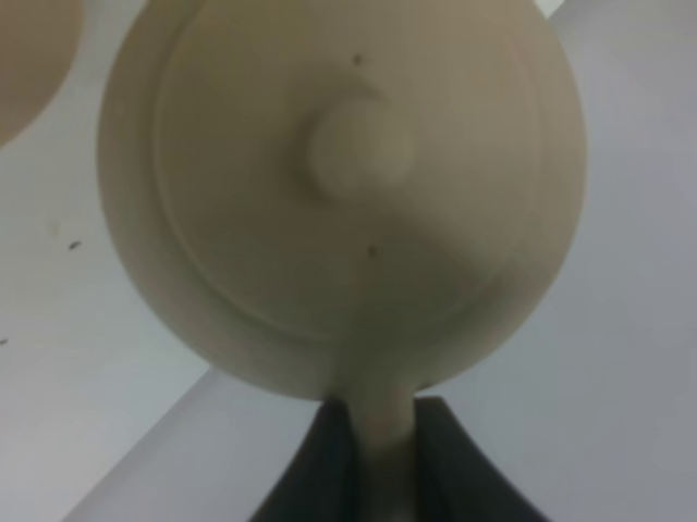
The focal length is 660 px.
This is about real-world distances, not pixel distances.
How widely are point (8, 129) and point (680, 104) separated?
0.445 m

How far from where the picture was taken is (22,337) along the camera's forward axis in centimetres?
32.2

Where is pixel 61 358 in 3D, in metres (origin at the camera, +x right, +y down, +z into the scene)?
(-0.157, 0.052, 0.362)

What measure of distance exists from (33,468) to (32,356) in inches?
6.51

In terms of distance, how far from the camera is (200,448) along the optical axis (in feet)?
1.888

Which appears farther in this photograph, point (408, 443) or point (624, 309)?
point (624, 309)

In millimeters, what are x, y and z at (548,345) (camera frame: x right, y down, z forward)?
(152, 64, 514)

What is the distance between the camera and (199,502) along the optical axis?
572 mm

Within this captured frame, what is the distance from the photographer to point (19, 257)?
0.272 m

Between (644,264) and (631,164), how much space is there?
2.93 inches

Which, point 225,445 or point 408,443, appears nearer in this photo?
point 408,443

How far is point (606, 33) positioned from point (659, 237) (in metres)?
0.155

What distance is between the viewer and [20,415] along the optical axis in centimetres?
38.6

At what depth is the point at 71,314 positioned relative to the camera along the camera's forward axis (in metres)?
0.333

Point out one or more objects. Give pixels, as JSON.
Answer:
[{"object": "squat beige ceramic teapot", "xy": [343, 190]}]

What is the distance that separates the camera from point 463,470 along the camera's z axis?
3.53 inches

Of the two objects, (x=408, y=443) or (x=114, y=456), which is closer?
(x=408, y=443)

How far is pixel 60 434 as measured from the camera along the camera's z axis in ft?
1.464
